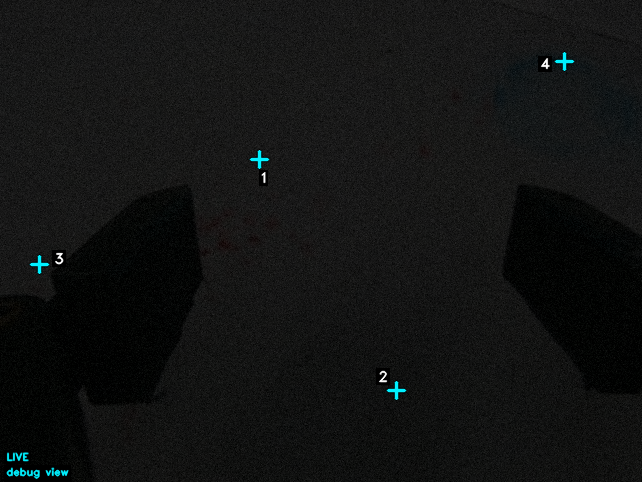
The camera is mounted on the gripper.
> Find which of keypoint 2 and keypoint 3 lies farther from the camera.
keypoint 3
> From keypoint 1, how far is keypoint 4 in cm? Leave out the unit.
12.4
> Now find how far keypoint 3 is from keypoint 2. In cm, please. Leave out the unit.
13.2
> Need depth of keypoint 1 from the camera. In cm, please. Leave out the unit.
16.6
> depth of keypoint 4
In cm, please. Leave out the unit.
16.5
